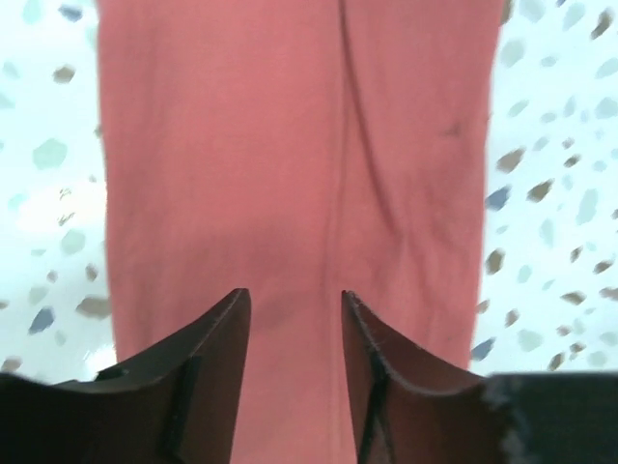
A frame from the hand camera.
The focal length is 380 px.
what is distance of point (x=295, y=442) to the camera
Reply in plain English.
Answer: It's 23.7 centimeters away.
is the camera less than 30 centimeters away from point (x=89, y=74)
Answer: Yes.
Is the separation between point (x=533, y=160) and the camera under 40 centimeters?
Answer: Yes.
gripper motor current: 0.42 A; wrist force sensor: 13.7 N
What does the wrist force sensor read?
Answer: 13.7 N
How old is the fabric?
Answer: Can't tell from the photo.
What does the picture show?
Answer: A black two-fingered gripper is over a reddish-pink piece of fabric lying on a white, speckled terrazzo-style surface.
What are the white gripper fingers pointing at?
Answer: The fingers are black, pointing toward the fabric.
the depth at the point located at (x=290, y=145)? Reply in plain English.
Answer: It's about 22.0 centimeters away.
